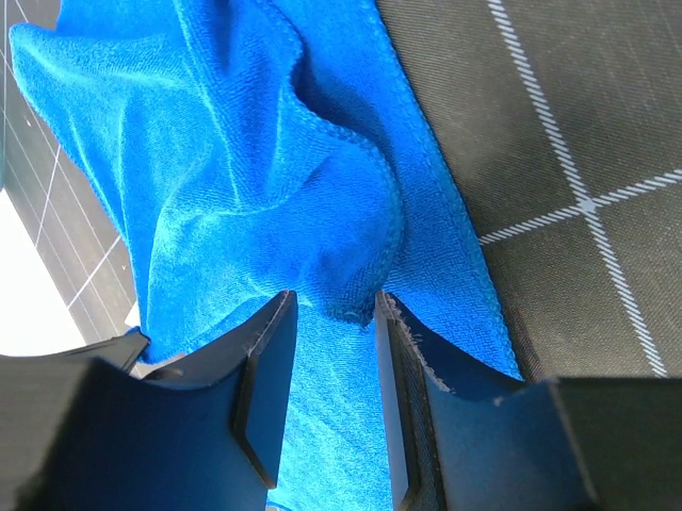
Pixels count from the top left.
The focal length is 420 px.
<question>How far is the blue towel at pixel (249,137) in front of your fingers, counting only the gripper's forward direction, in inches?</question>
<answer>Around 2.0 in forward.</answer>
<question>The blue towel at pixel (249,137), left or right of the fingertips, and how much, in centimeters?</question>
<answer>Roughly 3.2 cm left for the blue towel at pixel (249,137).</answer>
